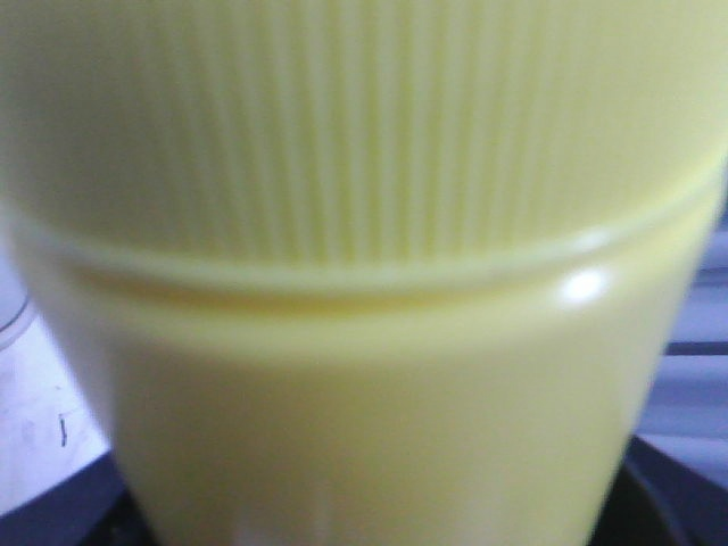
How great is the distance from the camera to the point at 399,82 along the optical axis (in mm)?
39

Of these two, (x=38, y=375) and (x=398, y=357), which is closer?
(x=398, y=357)

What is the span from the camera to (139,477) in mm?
61

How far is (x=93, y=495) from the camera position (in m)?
0.065

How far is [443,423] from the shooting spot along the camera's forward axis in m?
0.049

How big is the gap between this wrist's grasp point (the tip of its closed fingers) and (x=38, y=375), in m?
0.199

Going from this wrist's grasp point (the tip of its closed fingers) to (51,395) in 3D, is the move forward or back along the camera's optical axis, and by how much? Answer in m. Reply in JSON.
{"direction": "forward", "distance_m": 0.138}

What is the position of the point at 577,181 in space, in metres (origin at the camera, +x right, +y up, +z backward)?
(0.020, 0.007, -0.053)

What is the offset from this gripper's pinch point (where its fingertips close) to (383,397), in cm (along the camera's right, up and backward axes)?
(-0.1, 2.1, 7.4)

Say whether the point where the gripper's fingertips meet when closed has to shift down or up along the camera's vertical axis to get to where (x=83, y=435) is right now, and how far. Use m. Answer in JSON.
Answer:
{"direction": "down", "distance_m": 0.050}

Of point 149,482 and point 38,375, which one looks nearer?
point 149,482

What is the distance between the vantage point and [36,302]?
5.8 cm

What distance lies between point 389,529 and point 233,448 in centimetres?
1.7

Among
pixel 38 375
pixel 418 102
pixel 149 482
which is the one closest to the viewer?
pixel 418 102

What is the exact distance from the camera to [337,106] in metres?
0.040

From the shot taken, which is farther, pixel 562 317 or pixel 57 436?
pixel 57 436

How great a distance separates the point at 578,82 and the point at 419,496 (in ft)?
0.122

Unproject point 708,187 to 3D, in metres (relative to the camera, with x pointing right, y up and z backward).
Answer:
(0.038, 0.008, -0.061)

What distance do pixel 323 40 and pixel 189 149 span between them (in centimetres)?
1.3

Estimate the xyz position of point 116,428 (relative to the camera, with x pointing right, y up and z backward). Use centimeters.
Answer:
(-2.5, -1.7, -5.8)

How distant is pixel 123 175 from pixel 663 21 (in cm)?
4.4

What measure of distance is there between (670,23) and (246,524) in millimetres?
64

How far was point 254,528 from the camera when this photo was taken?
0.063 meters

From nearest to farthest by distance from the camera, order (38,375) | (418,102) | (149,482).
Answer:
1. (418,102)
2. (149,482)
3. (38,375)

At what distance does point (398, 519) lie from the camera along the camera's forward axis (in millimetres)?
49

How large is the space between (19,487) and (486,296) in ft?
0.855

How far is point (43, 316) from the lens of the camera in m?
0.060
